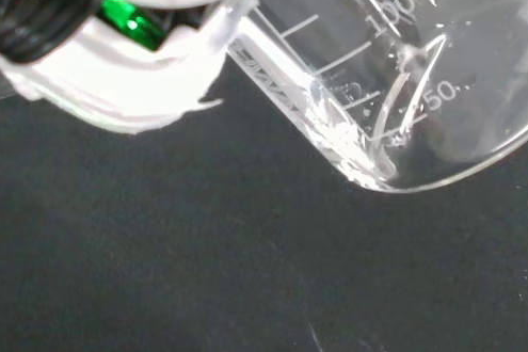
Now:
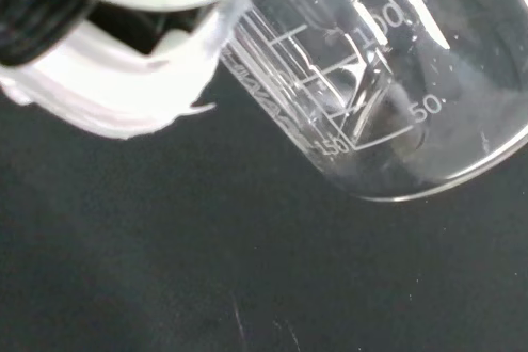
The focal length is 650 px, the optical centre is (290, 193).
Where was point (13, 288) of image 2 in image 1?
[56, 330]
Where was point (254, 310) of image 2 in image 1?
[334, 330]
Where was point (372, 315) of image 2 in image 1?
[479, 322]
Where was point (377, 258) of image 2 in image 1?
[471, 258]
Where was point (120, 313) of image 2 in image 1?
[178, 346]
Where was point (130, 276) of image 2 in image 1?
[185, 305]
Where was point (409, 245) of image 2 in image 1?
[508, 239]
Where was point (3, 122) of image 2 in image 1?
[25, 158]
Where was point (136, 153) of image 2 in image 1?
[172, 173]
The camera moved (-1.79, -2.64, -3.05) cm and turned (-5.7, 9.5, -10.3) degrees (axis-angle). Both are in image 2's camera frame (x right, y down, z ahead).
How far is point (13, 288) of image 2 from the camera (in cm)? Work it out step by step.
Same point in image 1: (56, 330)
Lens distortion: small
Without the rotation = (56, 330) rotated by (5.7, -9.5, 10.3) degrees = (-87, 215)
Parallax in x = -87 - 13 = -100 px
Pixels from centre = -87 - 290 = -377 px
Depth = (focal length * move right - pixels from centre * move ahead) / parallax = (650 * (-1.79) - (-377) * (-3.05)) / (-100) = (-1163.5 - 1149.85) / (-100) = -2313.35 / (-100) = 23.1 cm
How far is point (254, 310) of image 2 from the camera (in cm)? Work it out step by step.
Same point in image 1: (334, 330)
Lens distortion: small
Without the rotation = (334, 330) rotated by (5.7, -9.5, 10.3) degrees = (207, 260)
Parallax in y = 260 - 310 = -50 px
Pixels from centre = 260 - 193 = 67 px
Depth = (focal length * move down - pixels from centre * move ahead) / parallax = (650 * (-2.64) - 67 * (-3.05)) / (-50) = (-1716 - (-204.35)) / (-50) = -1511.65 / (-50) = 30.2 cm
